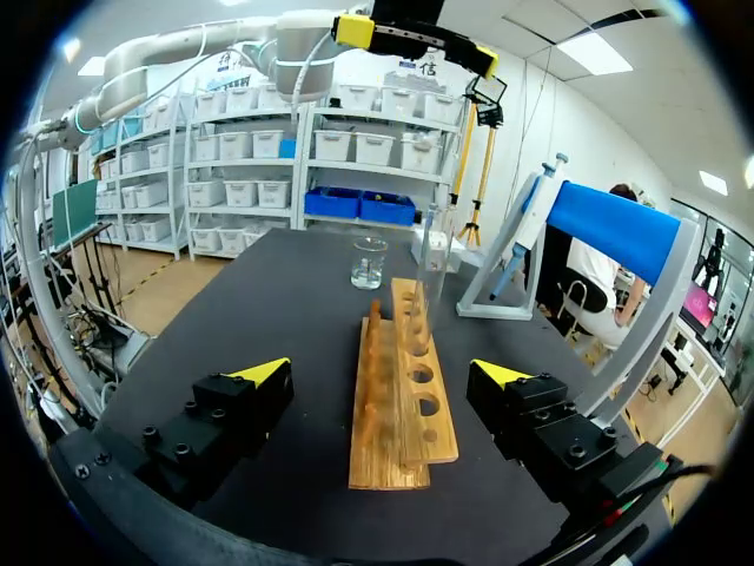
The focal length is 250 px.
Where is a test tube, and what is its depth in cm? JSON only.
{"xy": [438, 224], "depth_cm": 15.8}
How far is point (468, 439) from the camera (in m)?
0.206
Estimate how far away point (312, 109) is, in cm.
148.8
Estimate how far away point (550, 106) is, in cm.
184.1
